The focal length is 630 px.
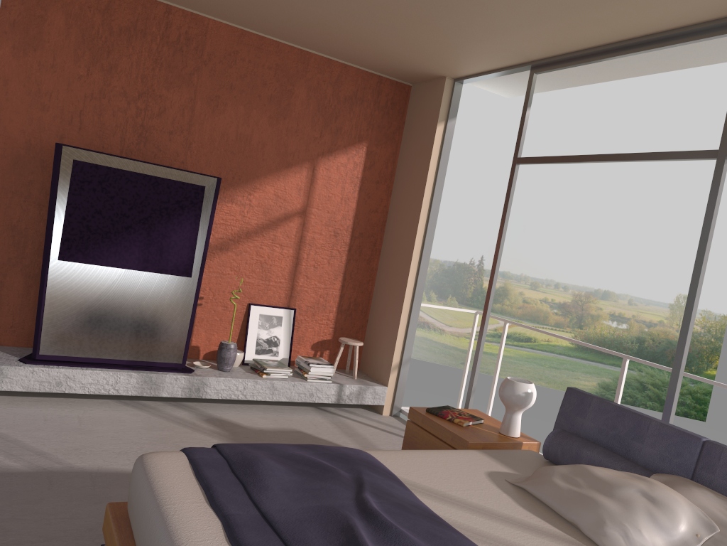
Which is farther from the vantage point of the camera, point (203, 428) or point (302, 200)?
point (302, 200)

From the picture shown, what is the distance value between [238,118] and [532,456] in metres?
3.66

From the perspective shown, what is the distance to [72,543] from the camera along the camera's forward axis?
2.82 m

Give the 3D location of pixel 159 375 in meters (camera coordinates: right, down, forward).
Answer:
(-1.57, 0.79, 4.84)

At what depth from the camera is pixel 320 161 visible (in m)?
5.85

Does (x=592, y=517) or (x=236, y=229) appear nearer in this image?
(x=592, y=517)

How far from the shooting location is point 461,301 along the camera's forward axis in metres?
22.5

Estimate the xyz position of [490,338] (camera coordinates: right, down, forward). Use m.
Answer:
(4.51, 2.30, 22.29)

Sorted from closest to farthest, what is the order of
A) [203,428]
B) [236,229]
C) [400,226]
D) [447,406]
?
[447,406], [203,428], [236,229], [400,226]

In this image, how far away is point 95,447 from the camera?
392 centimetres

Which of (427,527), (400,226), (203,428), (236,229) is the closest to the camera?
(427,527)

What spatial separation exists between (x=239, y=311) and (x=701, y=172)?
65.5 feet

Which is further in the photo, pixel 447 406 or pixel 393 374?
pixel 393 374

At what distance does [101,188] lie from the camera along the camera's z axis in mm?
4627

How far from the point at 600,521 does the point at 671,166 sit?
21302 millimetres

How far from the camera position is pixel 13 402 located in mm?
4427

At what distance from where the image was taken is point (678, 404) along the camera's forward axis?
21.2 meters

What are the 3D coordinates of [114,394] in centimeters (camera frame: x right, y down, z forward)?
(-186, 90, 470)

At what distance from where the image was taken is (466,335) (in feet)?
73.7

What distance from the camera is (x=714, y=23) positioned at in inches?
140

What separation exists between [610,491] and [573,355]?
20223mm

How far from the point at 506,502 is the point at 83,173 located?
365cm

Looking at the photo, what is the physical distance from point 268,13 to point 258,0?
261mm
